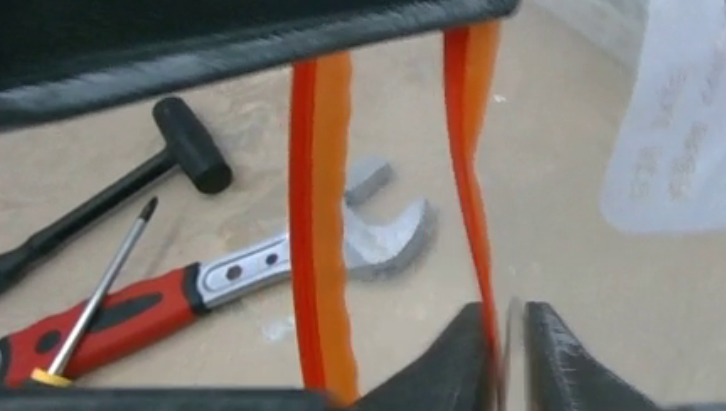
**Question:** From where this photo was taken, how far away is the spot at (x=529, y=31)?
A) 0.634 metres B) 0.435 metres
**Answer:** B)

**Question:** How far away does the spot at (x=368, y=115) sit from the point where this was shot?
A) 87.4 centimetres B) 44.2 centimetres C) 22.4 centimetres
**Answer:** B)

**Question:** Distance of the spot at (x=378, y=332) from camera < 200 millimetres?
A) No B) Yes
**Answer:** A)

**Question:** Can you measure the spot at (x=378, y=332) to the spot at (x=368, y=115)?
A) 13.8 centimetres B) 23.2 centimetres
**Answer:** A)

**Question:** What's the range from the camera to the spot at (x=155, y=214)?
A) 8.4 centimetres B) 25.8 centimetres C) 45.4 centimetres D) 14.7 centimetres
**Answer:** C)

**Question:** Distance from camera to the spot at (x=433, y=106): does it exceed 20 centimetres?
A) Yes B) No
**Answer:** A)

